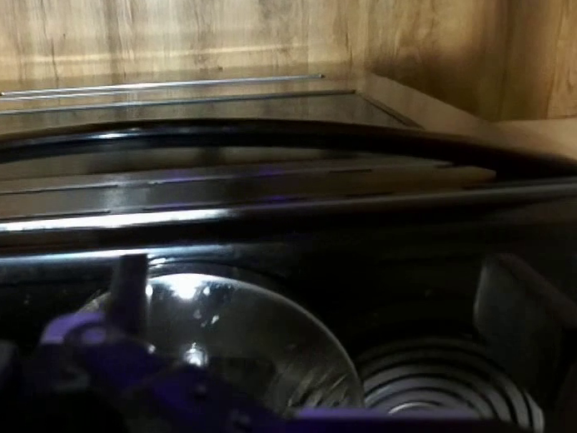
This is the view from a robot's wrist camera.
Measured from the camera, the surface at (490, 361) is 47.5 cm away.
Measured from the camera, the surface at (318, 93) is 103.8 cm away.
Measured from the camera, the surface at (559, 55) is 151.7 cm away.
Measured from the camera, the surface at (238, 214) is 43.9 cm away.
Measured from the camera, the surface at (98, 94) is 110.8 cm away.
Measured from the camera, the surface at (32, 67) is 131.5 cm away.
